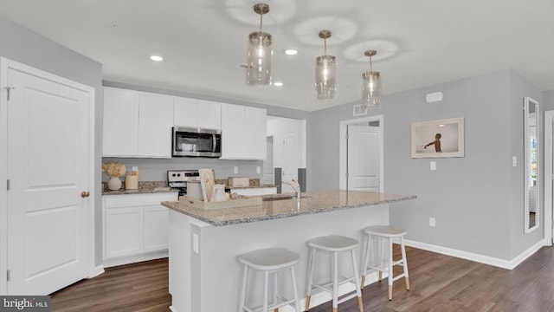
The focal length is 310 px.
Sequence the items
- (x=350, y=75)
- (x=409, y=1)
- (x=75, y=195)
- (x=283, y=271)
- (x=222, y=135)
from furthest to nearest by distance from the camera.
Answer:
(x=222, y=135) > (x=350, y=75) > (x=75, y=195) > (x=283, y=271) > (x=409, y=1)

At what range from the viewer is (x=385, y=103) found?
191 inches

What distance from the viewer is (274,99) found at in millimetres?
5145

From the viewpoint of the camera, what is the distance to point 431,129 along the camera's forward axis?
4.25 m

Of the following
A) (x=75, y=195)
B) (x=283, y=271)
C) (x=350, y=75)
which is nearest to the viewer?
(x=283, y=271)

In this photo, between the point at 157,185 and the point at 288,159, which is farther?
the point at 288,159

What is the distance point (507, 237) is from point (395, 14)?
2.97m

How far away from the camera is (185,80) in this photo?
3.98 meters

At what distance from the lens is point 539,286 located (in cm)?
308

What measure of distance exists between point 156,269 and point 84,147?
154 cm

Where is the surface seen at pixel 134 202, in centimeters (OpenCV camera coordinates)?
(-172, 56, 375)

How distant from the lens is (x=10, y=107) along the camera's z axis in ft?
8.07

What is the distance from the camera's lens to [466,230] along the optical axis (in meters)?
3.92

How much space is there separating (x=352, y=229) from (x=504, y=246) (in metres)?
2.03

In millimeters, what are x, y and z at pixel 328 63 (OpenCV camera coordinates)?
(399, -713, 2398)

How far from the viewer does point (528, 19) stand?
2342mm

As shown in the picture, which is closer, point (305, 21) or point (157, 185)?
point (305, 21)

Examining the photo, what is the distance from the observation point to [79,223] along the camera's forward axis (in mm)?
3111

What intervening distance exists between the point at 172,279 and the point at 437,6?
282 cm

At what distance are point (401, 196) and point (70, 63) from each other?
3.48 meters

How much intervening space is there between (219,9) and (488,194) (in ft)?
12.0

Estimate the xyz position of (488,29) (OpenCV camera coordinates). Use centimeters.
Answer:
(173, -103, 253)

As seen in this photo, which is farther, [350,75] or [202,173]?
[350,75]
